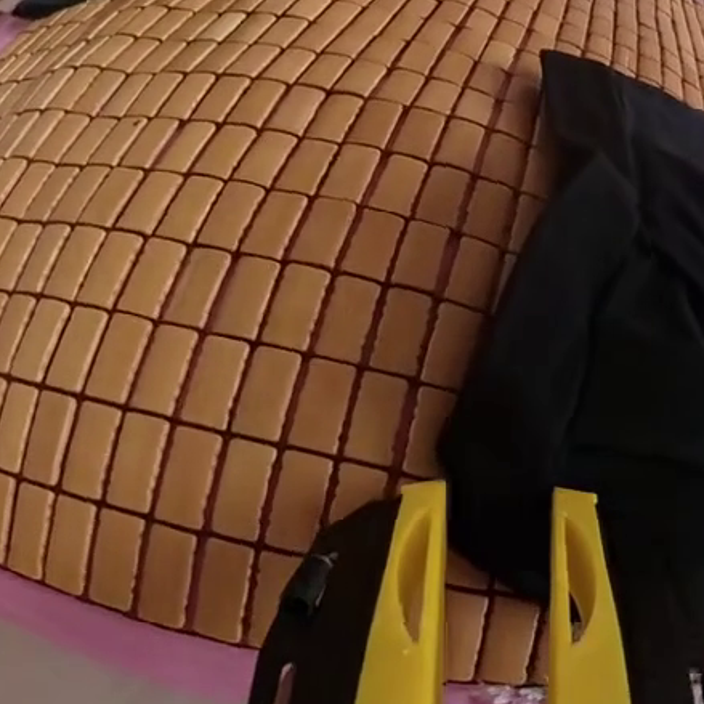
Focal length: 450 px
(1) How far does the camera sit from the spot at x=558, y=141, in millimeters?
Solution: 267mm, roughly.
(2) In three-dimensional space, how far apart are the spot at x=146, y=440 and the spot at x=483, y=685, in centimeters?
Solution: Around 19.2cm, point to point.
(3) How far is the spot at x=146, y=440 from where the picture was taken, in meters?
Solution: 0.201m from the camera.
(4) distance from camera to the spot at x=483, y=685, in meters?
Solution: 0.161m.
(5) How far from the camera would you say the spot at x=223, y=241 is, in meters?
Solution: Maybe 0.239m.
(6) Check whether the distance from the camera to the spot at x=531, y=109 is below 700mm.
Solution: Yes
